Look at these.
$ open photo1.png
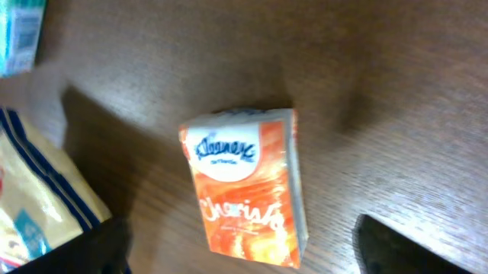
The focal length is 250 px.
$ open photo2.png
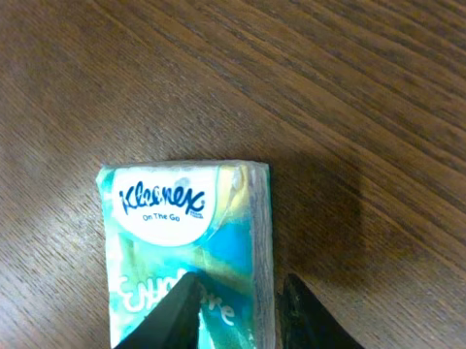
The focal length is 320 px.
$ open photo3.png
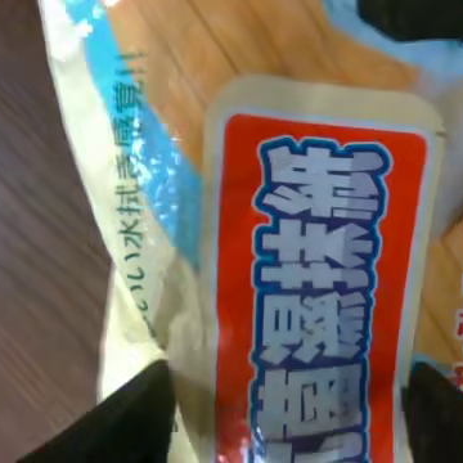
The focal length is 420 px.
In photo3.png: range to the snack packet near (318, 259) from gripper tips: 3 cm
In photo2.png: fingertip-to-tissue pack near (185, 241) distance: 2 cm
